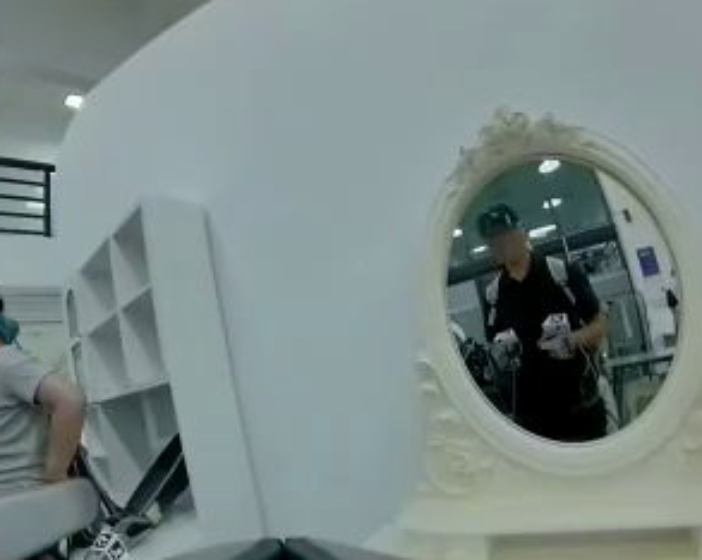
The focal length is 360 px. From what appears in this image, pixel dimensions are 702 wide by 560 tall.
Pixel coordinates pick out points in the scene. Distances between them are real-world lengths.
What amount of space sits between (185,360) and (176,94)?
4.220ft

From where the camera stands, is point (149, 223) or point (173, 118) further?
point (173, 118)

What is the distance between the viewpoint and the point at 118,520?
0.767 metres

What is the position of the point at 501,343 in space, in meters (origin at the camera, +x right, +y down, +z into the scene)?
(0.318, 0.123, 0.742)

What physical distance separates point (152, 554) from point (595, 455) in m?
1.144

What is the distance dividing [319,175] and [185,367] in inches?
27.90

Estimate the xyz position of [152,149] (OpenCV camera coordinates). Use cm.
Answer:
(-94.7, -69.0, 163.3)

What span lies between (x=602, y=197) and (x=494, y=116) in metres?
0.258

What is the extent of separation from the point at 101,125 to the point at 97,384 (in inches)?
72.22

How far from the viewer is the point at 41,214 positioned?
2.823m

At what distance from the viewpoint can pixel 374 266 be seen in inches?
36.03

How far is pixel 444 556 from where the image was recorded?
1.847ft

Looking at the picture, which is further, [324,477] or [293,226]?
[293,226]

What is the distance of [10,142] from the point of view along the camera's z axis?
2.929 metres

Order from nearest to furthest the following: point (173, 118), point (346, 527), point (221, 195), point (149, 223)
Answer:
point (346, 527) → point (149, 223) → point (221, 195) → point (173, 118)

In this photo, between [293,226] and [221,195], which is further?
[221,195]

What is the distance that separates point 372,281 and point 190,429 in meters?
0.704

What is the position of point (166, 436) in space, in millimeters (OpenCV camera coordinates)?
(-857, 714, 1425)

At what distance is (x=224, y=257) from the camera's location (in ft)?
4.090

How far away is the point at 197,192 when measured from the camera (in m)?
1.370

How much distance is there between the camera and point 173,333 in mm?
1042

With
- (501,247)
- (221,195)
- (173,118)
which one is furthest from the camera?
(173,118)

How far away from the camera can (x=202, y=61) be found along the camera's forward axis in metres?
1.454
